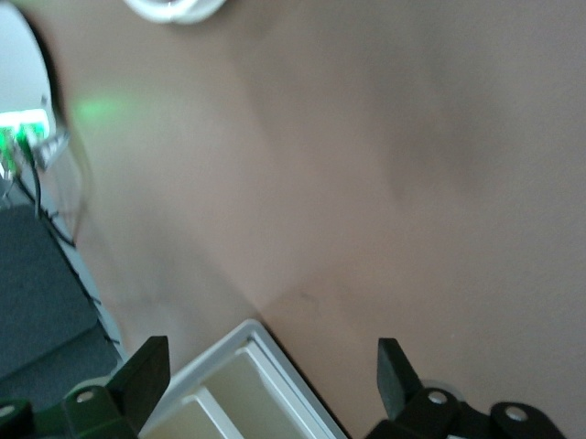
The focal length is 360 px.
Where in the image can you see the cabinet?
(247, 392)

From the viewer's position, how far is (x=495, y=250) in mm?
205

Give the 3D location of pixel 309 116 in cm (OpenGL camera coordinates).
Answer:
(0.9, 7.4, -24.7)

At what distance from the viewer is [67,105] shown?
451 millimetres

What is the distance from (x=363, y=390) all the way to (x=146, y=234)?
12.40 inches

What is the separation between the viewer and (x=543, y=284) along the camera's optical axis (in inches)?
7.75

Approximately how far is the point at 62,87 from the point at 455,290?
1.633ft

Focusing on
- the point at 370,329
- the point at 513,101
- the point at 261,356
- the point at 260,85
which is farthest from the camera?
the point at 261,356

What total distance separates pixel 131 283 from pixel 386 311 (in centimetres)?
41.9

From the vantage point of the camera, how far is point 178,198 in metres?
0.378

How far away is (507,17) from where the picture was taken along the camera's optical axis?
16.4 cm

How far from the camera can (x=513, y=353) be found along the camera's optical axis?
0.222 m

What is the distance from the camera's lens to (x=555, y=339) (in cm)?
20.4

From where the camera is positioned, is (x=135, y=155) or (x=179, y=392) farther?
(x=135, y=155)

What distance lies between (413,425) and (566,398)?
190mm

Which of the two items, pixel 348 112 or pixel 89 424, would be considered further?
pixel 348 112

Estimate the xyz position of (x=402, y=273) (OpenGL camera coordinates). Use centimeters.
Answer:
(7.5, -3.5, -24.8)

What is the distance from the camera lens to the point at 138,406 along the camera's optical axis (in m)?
0.122
